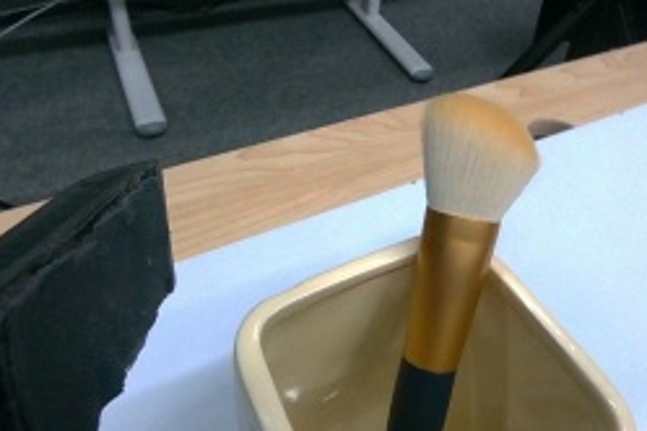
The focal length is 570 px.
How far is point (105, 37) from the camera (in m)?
1.634
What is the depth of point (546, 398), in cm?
16.2
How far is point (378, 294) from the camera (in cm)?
17.5
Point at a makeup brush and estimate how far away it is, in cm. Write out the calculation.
Location: (448, 271)
Edges: (446, 424), (486, 102)
Size in pixels = √((486 - 446)² + (424 - 102)²) = 324 px
True size ≈ 9.5 cm
Distance = focal length · true size / size in pixels = 570 · 9.5 / 324 = 16.7 cm
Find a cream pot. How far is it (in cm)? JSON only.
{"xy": [523, 401], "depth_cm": 17.3}
